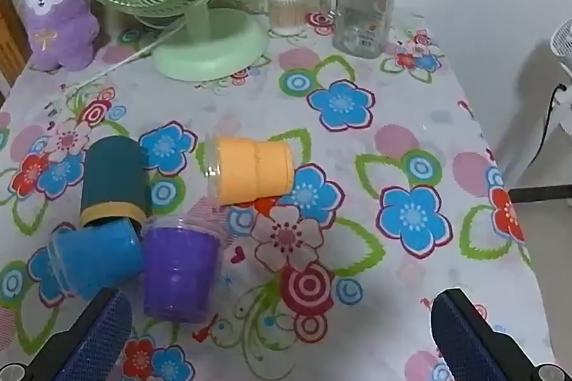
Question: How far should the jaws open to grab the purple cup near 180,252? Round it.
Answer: 0.06 meters

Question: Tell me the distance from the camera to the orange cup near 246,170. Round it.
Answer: 0.35 meters

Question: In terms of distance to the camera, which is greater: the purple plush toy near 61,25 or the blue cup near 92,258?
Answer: the purple plush toy

